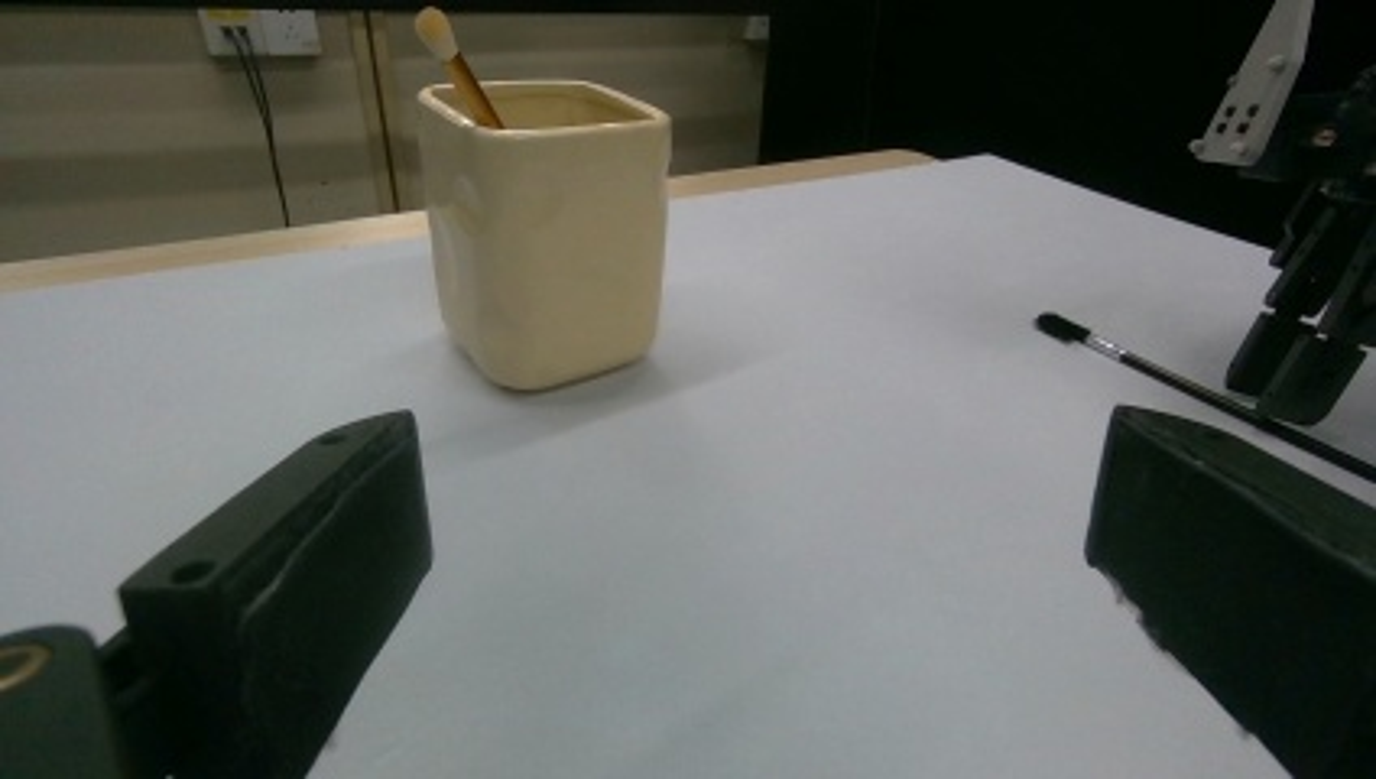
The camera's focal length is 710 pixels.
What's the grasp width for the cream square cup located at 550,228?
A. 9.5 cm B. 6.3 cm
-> A
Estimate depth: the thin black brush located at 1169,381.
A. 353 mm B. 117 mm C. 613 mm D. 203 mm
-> A
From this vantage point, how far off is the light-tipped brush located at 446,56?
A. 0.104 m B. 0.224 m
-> B
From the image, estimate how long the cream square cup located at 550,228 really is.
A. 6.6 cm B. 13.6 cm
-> B
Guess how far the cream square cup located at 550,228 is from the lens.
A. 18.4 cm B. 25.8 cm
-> B
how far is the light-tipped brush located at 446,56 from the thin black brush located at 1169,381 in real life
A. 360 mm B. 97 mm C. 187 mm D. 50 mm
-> A
